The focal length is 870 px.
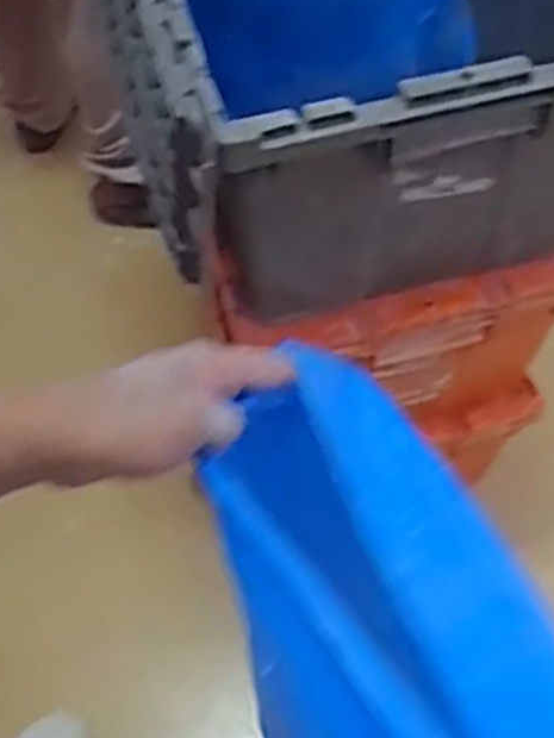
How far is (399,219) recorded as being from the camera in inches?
31.58

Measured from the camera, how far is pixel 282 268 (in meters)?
0.841

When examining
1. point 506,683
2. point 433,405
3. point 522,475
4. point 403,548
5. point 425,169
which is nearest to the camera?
point 506,683

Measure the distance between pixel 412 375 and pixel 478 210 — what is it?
286 millimetres

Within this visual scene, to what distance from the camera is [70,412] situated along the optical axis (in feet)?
1.277

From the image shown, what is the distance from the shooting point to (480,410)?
3.949 feet

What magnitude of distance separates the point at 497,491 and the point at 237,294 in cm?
119.9

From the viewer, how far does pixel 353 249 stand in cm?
82.9

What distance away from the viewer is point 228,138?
0.624 m

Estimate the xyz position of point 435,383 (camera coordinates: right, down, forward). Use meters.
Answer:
(0.201, 0.018, 1.099)

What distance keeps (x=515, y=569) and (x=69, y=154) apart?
1840 millimetres

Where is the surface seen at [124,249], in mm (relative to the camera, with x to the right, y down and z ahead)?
(-335, -265, 1926)

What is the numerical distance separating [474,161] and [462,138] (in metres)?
0.064

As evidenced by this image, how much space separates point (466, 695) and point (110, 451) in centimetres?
18.5

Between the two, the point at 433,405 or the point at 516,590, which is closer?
the point at 516,590

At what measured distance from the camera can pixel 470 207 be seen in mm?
812

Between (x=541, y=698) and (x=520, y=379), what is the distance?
865 millimetres

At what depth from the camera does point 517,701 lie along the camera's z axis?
0.371 m

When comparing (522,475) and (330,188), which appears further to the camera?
(522,475)

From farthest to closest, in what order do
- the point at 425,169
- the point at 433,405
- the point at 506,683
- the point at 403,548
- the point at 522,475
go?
1. the point at 522,475
2. the point at 433,405
3. the point at 425,169
4. the point at 403,548
5. the point at 506,683

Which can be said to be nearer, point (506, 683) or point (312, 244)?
point (506, 683)

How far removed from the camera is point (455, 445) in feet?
4.015

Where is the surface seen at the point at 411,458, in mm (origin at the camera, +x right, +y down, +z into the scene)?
(66, 44, 428)
